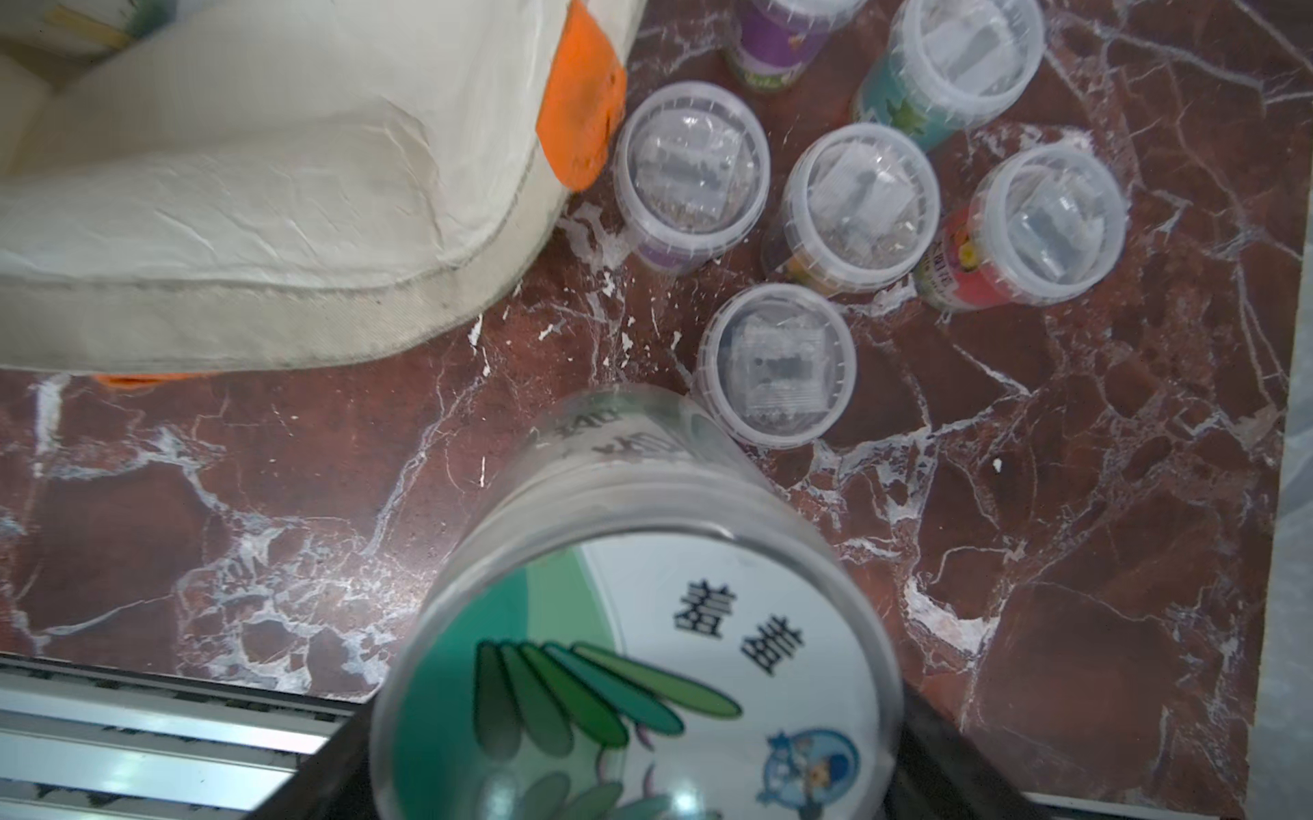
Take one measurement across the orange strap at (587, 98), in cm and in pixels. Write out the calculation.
True size ≈ 2.5 cm
Edge pixels: (546, 87), (624, 108)
Apparent size = sqrt((624 - 546)^2 + (108 - 87)^2) = 81 px
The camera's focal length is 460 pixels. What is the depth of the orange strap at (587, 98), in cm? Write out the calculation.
Distance from the camera = focal length * true size / apparent size = 460 * 2.5 / 81 = 14.2 cm
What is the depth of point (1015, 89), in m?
0.218
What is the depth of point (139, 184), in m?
0.158
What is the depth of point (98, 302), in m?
0.142
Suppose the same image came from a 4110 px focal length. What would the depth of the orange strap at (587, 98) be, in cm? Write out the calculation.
Distance from the camera = focal length * true size / apparent size = 4110 * 2.5 / 81 = 126.9 cm
